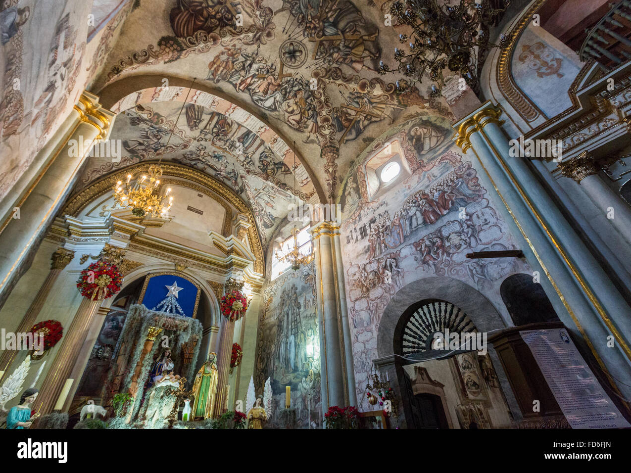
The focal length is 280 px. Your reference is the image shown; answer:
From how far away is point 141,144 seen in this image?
10776 mm

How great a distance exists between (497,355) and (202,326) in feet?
31.1

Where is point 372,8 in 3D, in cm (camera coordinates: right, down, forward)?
(144, -571, 700)

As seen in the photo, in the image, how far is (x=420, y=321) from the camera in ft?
19.7

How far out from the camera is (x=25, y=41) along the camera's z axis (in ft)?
8.02

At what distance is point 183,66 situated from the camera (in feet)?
25.2

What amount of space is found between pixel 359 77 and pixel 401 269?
18.5ft

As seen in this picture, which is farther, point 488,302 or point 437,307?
point 437,307

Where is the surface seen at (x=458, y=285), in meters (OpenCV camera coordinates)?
(2.74, 0.93, 5.36)

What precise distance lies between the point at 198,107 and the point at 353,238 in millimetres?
7124

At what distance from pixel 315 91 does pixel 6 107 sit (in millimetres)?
7666

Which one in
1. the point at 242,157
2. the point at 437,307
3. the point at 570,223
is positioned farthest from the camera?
the point at 242,157

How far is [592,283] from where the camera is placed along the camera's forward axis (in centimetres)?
357

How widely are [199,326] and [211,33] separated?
908 cm

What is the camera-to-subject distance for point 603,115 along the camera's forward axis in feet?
13.6

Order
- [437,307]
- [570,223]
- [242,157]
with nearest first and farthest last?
[570,223], [437,307], [242,157]

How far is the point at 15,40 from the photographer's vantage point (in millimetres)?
2284

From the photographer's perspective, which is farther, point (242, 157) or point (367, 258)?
point (242, 157)

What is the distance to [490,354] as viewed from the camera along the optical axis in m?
4.47

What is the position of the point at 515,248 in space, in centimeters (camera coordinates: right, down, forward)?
(342, 21, 480)

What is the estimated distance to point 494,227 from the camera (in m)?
5.23

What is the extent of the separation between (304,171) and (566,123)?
6921mm

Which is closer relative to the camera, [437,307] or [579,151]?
[579,151]
